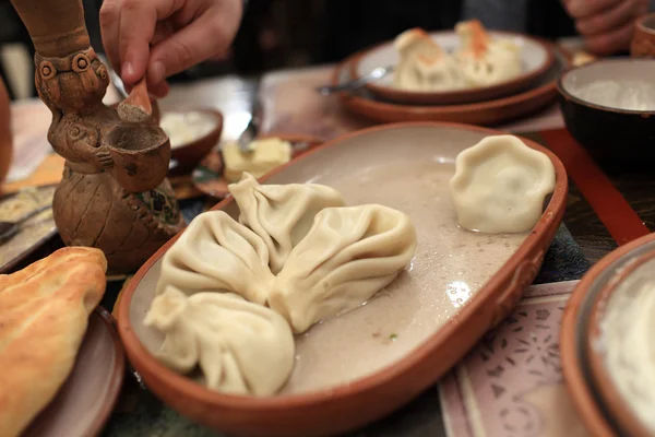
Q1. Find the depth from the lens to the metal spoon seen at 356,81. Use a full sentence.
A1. The metal spoon seen at 356,81 is at a depth of 81.5 centimetres.

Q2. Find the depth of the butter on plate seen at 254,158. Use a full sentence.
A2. The butter on plate seen at 254,158 is at a depth of 68.1 centimetres.

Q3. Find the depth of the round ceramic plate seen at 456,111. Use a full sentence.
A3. The round ceramic plate seen at 456,111 is at a depth of 71.7 centimetres.

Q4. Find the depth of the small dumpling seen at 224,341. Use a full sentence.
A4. The small dumpling seen at 224,341 is at a depth of 47.3 centimetres.

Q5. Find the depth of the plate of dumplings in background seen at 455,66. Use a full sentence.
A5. The plate of dumplings in background seen at 455,66 is at a depth of 78.5 centimetres.

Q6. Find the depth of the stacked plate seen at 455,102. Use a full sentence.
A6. The stacked plate seen at 455,102 is at a depth of 74.0 centimetres.

